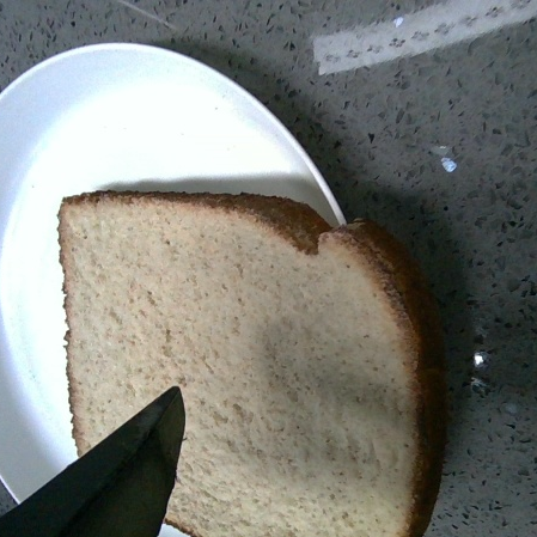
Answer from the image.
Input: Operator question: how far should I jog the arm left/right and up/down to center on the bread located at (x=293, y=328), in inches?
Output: Left: 0.7in; up: 0.2in
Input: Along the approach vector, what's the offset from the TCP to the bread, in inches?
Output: Around 0.8in
